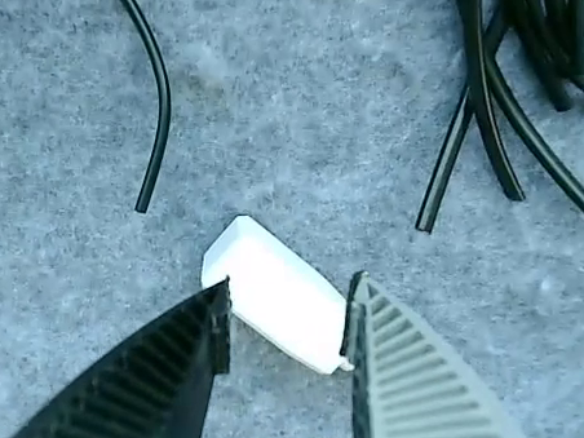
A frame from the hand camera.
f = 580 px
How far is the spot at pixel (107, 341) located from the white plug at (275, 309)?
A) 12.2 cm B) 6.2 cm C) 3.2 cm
B
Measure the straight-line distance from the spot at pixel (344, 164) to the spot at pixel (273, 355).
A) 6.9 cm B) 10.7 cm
A
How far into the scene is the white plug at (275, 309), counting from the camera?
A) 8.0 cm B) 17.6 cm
B
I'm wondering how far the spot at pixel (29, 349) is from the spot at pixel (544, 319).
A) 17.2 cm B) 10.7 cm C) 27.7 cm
A
